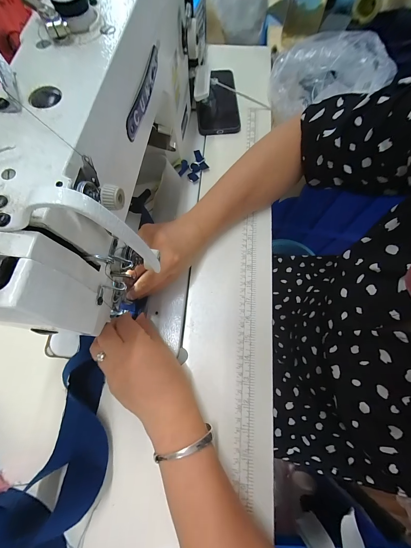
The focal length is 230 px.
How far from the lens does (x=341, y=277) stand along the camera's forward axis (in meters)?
0.289

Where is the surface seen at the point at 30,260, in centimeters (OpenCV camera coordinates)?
(-8.9, -0.7, 11.7)

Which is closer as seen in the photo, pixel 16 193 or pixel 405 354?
pixel 16 193

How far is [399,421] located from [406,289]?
121 millimetres

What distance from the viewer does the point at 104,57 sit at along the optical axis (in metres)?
0.170

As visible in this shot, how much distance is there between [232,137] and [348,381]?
433 mm

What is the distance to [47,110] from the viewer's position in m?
0.148

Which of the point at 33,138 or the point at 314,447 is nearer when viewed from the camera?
the point at 33,138

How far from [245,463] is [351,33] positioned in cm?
69.3

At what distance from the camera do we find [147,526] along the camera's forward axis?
0.248 m

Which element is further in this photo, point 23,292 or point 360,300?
point 360,300

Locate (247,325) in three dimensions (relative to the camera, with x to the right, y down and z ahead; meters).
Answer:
(0.057, 0.070, 0.314)

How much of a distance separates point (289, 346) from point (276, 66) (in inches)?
21.73

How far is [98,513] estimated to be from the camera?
0.817ft

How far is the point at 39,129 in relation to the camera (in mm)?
139

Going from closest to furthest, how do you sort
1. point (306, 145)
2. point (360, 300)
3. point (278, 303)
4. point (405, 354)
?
point (405, 354) → point (360, 300) → point (306, 145) → point (278, 303)

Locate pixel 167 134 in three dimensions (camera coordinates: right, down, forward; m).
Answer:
(-0.054, -0.198, 0.325)

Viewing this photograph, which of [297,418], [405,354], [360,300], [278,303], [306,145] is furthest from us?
[278,303]

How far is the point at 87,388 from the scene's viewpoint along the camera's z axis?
283 millimetres

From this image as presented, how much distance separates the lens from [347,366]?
0.268 meters

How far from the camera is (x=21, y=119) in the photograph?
14.6 cm

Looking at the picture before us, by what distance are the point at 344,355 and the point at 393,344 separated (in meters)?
0.060

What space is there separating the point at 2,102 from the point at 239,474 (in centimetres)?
38.9
